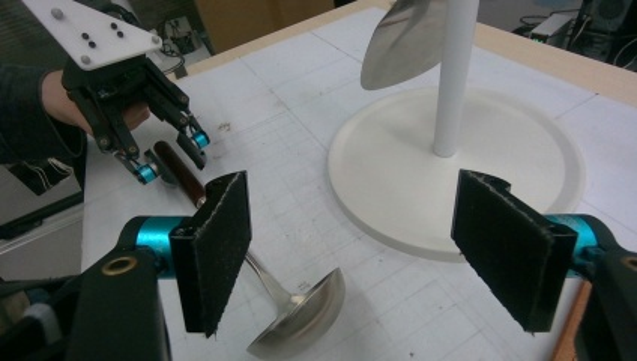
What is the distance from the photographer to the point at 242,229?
3.78 inches

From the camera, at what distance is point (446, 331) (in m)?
0.198

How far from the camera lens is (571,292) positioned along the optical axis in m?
0.200

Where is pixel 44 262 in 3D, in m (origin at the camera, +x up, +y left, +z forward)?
(-0.298, 0.987, 1.164)

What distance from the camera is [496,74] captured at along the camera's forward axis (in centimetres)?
37.4

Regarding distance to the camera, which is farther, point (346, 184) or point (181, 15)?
point (181, 15)

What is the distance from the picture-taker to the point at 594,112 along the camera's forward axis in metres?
0.305

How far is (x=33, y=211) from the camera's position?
1332 millimetres

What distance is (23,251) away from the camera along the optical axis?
1221 millimetres

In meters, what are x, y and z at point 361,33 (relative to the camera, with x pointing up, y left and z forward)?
(0.230, -0.067, 0.515)

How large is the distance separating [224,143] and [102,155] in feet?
0.535

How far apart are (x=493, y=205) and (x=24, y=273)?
5.101 ft

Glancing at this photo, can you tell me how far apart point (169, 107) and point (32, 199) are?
62.42 inches

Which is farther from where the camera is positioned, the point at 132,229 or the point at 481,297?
the point at 481,297

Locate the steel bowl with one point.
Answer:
[305,319]

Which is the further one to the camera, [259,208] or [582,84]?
[582,84]

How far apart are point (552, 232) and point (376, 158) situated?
234 millimetres

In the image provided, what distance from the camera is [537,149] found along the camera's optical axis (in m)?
0.271
